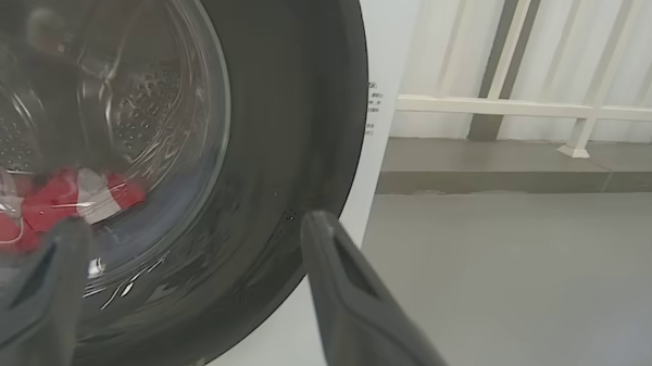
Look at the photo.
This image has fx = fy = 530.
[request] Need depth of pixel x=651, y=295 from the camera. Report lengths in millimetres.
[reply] Estimated at 1337 millimetres.
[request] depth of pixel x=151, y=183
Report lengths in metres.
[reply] 0.479 metres or so.
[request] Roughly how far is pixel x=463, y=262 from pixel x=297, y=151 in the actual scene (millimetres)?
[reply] Just about 992 millimetres.
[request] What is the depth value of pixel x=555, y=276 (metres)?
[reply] 1.342 metres from the camera.
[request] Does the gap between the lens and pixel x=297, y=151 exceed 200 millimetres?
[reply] Yes
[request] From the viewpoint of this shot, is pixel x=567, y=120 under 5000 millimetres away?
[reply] Yes
